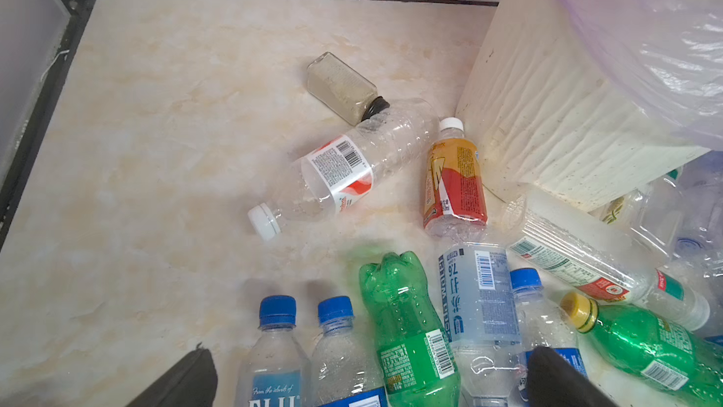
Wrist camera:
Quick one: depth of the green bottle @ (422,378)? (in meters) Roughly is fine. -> approximately 0.25 m
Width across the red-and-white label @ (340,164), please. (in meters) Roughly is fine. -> approximately 0.04 m
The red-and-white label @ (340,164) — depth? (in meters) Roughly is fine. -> approximately 0.32 m
